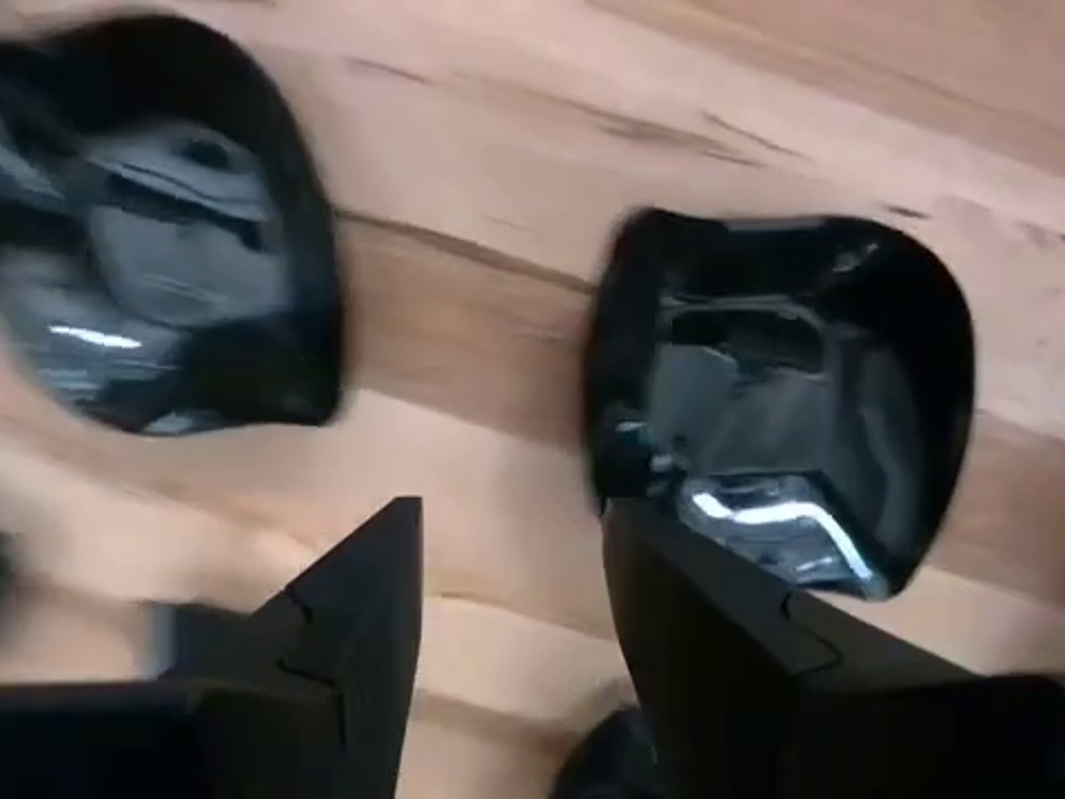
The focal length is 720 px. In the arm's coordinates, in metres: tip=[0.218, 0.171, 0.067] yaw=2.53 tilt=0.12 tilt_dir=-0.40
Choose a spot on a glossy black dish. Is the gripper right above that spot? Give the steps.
Glossy black dish: pixel (143, 207)
Spot straight below the gripper: (529, 357)
Error right in the image: about -0.090 m
Error up in the image: about 0.037 m
Image right, in the arm's axes = (cos(yaw), sin(yaw)) = (cos(2.53), sin(2.53)) = (-0.819, 0.574)
Image up, in the arm's axes = (-sin(yaw), cos(yaw)) = (-0.574, -0.819)
Move = error right * image right + error up * image up = -0.090 * (-0.819, 0.574) + 0.037 * (-0.574, -0.819) = (0.052, -0.082) m
Goal = tip + move = (0.218, 0.171) + (0.052, -0.082) = (0.270, 0.089) m
Distance to move = sqrt(0.052^2 + (-0.082)^2) = 0.097 m
Lined up (within 0.02 m)? 0.097 >= 0.02, so no
